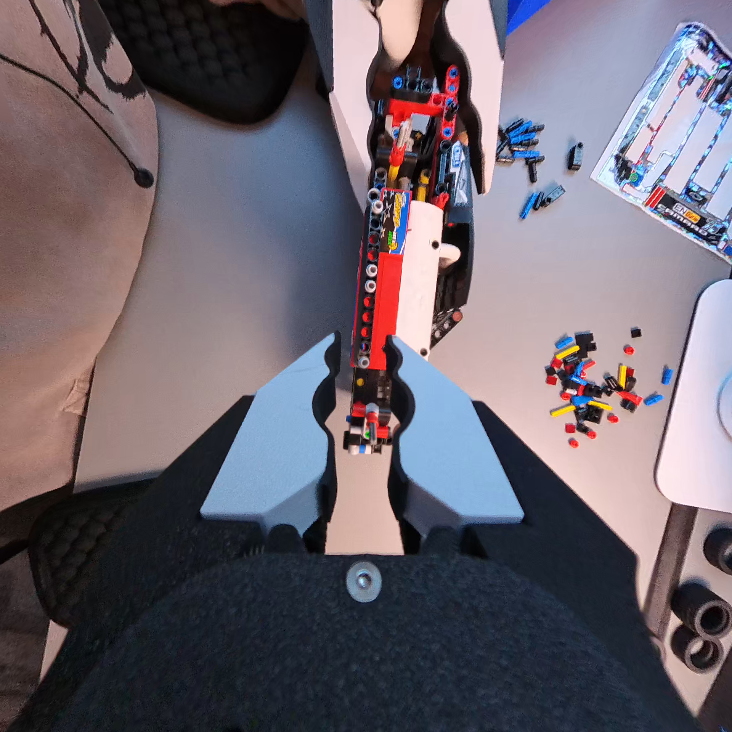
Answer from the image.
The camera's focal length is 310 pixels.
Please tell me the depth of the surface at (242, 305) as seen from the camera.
28.7 centimeters
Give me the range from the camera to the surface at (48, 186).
18.3 centimeters
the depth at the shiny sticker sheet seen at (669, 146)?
29.3 centimeters
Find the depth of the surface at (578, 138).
29.0 centimeters
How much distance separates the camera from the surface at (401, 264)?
17.3 centimeters
